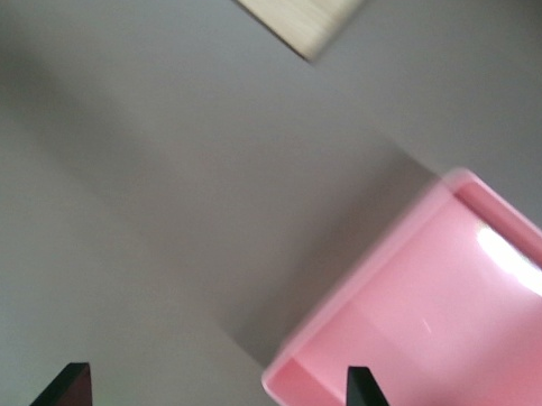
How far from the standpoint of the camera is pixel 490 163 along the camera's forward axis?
52.4 cm

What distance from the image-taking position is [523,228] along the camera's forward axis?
1.478ft

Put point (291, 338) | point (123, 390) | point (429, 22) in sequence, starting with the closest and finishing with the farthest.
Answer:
point (429, 22), point (291, 338), point (123, 390)

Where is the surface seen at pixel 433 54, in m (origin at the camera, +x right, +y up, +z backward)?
(0.192, 0.175, -0.524)

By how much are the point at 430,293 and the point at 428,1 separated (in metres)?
0.350

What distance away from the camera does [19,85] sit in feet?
2.002

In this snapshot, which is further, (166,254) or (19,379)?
(19,379)

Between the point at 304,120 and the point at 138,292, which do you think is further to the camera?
the point at 138,292

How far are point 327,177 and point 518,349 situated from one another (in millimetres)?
315

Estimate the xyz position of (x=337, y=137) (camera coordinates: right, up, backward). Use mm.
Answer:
(82, 82, -550)

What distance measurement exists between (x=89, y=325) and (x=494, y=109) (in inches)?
24.18

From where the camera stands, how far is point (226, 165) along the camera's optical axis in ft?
1.884

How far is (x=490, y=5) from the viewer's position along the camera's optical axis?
20.09 inches

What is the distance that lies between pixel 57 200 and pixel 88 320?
182 mm

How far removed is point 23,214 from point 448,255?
59.5cm

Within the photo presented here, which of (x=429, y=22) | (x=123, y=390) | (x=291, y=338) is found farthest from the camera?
(x=123, y=390)

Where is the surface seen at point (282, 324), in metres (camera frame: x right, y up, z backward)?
(0.015, -0.164, -0.580)

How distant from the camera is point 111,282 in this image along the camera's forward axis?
24.16 inches

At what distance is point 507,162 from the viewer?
1.711 ft

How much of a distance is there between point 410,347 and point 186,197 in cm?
35.0

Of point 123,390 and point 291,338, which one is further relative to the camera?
point 123,390

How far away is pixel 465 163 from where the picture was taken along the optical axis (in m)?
0.529

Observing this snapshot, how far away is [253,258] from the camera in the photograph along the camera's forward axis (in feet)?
1.901
